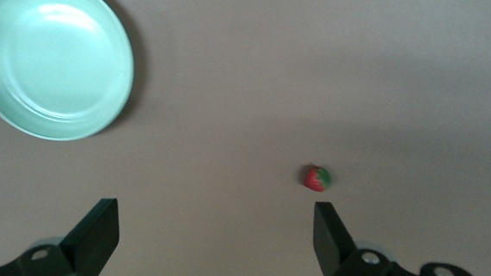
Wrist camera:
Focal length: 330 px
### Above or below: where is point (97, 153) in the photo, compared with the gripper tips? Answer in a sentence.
In the photo, point (97, 153) is above the gripper tips.

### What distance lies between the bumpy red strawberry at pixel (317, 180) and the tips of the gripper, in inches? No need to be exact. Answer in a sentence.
The distance from the fingertips to the bumpy red strawberry at pixel (317, 180) is 11 in.

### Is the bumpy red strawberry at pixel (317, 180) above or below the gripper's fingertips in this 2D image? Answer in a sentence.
In the 2D image, the bumpy red strawberry at pixel (317, 180) is above the gripper's fingertips.

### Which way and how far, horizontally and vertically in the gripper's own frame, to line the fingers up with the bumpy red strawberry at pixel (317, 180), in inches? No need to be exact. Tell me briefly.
Shift 4 in to the right and 3 in down.

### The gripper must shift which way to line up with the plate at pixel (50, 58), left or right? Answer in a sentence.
To reach the plate at pixel (50, 58), the hand has to go left.

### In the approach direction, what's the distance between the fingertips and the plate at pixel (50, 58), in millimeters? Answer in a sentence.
In the pointing direction, the distance still to close between the jaws and the plate at pixel (50, 58) is 263 mm.

